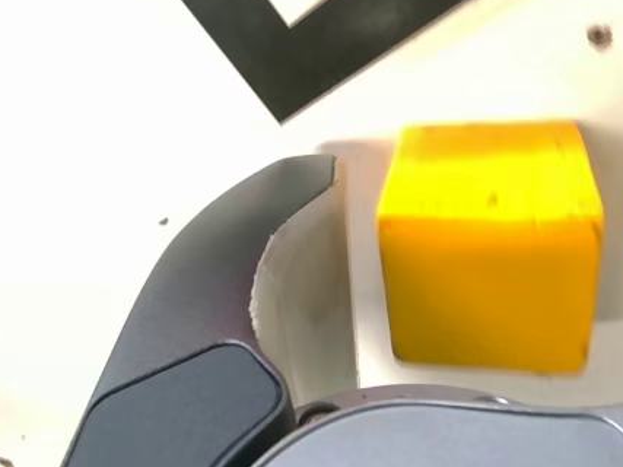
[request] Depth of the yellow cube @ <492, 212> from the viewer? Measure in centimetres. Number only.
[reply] 10.3
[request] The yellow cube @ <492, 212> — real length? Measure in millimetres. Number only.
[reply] 54
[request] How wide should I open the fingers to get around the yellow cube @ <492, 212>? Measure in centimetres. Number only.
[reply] 3.9
